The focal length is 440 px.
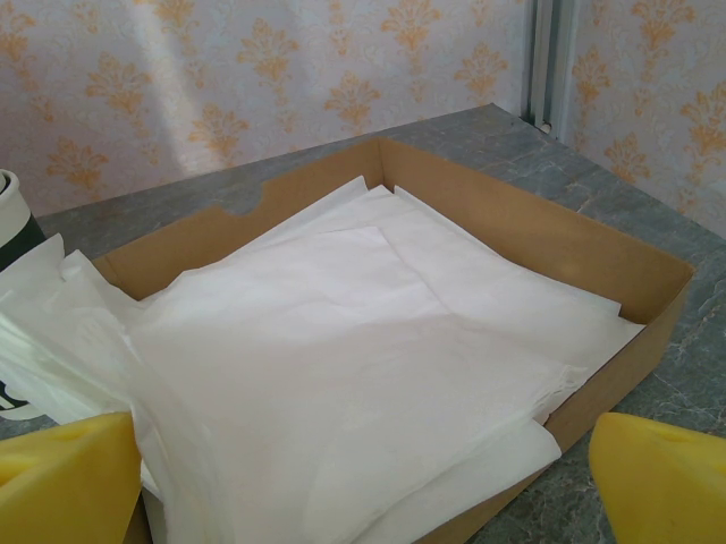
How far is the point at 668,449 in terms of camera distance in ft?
0.240

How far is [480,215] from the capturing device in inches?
10.20

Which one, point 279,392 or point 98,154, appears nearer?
point 279,392

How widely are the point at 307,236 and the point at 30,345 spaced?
0.159 m

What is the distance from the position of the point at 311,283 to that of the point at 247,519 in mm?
133

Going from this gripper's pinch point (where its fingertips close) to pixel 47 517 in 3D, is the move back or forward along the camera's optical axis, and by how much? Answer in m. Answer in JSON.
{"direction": "back", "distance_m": 0.027}

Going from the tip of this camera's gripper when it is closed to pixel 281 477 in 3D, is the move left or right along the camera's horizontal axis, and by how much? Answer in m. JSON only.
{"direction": "left", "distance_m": 0.027}

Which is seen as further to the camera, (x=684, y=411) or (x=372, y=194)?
(x=372, y=194)

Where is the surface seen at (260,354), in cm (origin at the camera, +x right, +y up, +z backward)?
(-5.0, -4.0, -20.5)

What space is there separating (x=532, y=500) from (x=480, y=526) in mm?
23

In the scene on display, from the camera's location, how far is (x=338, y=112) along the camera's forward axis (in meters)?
0.470

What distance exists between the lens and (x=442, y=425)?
13.0cm

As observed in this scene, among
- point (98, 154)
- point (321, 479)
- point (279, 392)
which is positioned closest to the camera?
point (321, 479)

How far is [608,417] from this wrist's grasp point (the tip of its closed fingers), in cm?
4.8

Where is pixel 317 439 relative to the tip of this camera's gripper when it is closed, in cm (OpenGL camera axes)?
(-1.7, -2.0, -4.9)

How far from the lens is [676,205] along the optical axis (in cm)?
36.3

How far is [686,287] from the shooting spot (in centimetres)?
16.4

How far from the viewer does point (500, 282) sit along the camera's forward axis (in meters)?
0.231

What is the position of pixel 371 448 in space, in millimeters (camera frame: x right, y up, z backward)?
(1, -53, -131)

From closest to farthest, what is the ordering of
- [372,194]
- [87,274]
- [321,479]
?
[321,479] < [87,274] < [372,194]

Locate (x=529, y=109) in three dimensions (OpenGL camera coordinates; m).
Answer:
(0.181, 0.178, -0.494)

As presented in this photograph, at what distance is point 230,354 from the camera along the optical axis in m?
0.206

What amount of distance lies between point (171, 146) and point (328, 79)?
6.84 inches

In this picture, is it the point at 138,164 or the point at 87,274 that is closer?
the point at 87,274

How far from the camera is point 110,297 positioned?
23.1cm

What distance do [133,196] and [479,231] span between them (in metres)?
0.357
